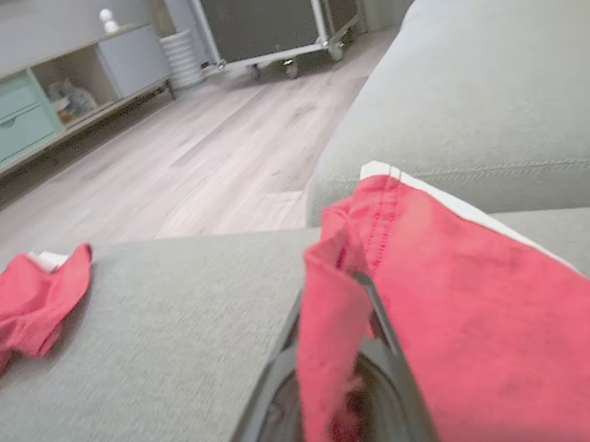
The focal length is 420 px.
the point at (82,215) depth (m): 1.65
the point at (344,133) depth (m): 0.61
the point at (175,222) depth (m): 1.36
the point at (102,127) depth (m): 2.92
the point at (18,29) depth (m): 2.45
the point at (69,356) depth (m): 0.29
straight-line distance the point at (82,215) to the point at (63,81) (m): 1.31
